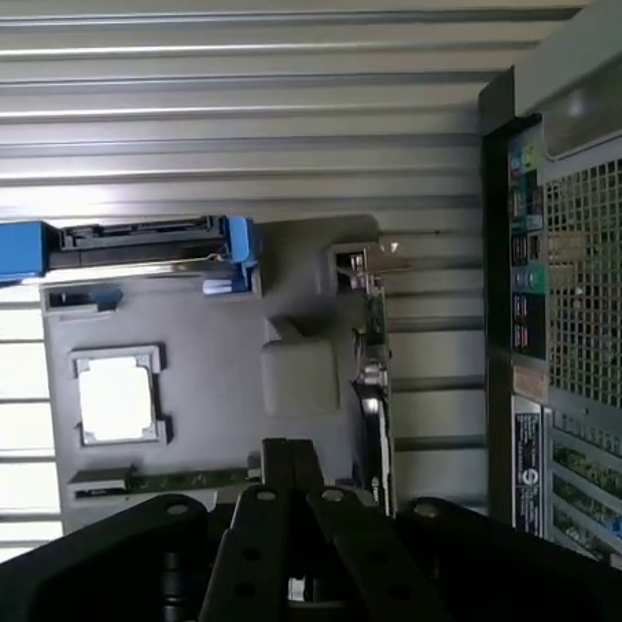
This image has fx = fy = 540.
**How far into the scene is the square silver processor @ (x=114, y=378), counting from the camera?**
332 millimeters

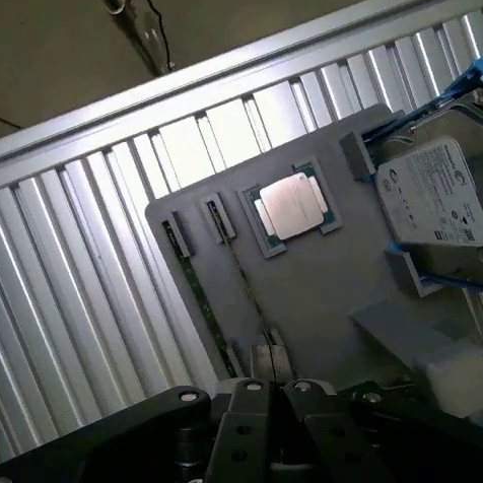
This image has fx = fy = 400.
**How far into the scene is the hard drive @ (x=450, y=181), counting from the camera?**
207 millimeters

